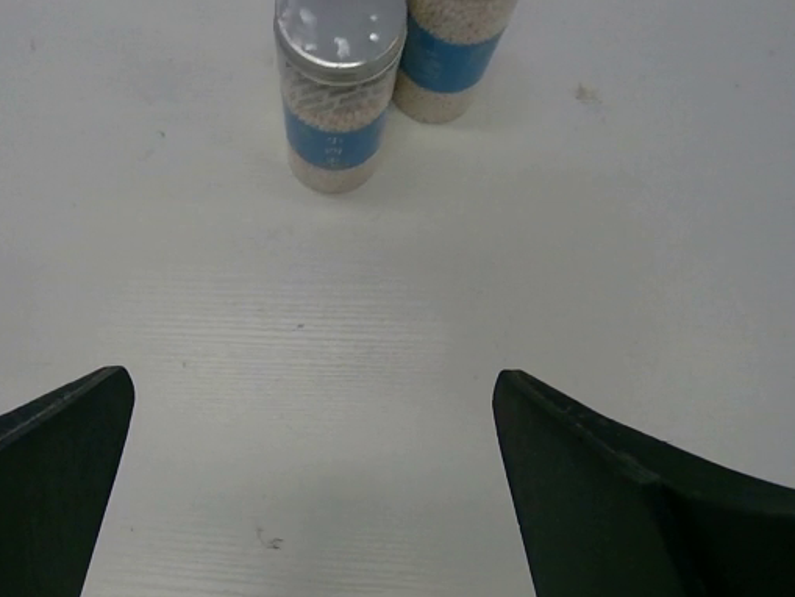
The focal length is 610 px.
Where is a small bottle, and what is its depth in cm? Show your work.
Position in the image: (339, 3)
Endpoints: (280, 72), (395, 72)
Span in pixels = 395 - 280 = 115 px
True span ~ 5.2 cm
Depth = focal length * true span / span in pixels = 610 * 5.2 / 115 = 27.6 cm
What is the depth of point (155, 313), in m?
0.375
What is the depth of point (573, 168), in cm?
40.2
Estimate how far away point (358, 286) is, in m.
0.383
